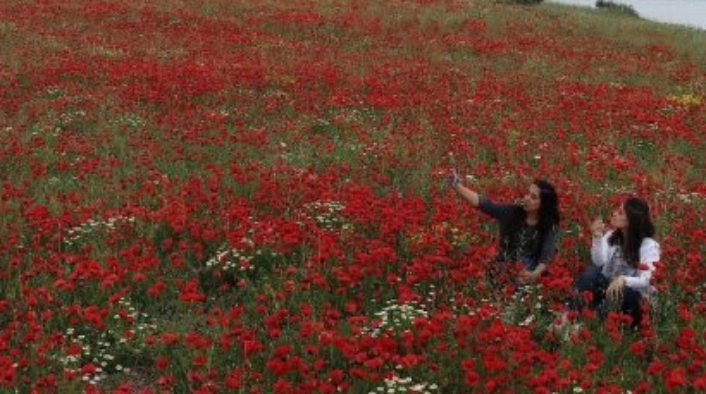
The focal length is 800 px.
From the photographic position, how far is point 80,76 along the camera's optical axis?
1782 centimetres

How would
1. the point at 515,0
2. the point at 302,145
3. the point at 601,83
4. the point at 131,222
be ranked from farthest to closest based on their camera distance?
1. the point at 515,0
2. the point at 601,83
3. the point at 302,145
4. the point at 131,222

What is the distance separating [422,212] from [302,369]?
11.7ft

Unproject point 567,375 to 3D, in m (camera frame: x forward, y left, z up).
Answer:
(5.70, -1.52, -1.26)

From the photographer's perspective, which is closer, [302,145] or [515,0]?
[302,145]

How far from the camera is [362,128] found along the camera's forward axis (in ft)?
44.7

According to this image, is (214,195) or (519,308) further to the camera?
(214,195)

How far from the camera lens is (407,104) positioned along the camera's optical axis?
15488 mm

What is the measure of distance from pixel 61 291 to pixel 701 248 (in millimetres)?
6397

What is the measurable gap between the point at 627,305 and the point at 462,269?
5.03 feet

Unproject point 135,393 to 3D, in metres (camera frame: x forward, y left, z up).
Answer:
(6.09, 1.59, -1.43)

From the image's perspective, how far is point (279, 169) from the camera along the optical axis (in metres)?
10.9

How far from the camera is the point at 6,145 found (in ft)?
40.0

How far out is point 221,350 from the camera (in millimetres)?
6465

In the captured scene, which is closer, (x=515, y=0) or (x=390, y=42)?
(x=390, y=42)

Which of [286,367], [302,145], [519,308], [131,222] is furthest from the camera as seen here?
[302,145]

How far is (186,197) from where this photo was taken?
31.5ft

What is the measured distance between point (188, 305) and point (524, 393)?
3.21 m

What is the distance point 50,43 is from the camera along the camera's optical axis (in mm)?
21570

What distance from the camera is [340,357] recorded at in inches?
248

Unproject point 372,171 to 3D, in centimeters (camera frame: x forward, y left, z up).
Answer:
(1113, -28, 36)

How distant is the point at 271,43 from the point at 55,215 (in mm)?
14960

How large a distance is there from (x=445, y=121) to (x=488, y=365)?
30.2ft
